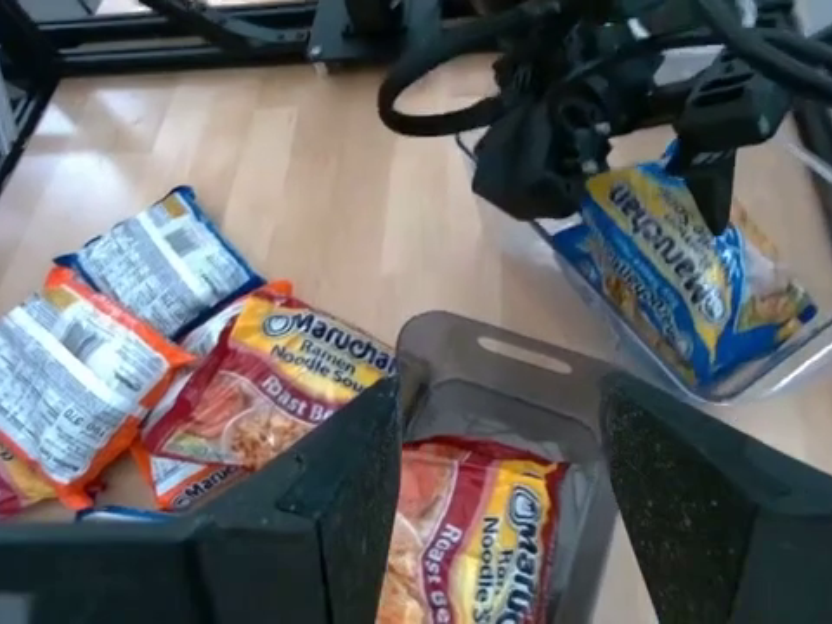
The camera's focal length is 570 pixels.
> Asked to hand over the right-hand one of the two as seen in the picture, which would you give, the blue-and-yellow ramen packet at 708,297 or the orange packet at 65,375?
The blue-and-yellow ramen packet.
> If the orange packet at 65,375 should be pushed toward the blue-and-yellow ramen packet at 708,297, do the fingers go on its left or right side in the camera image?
Left.
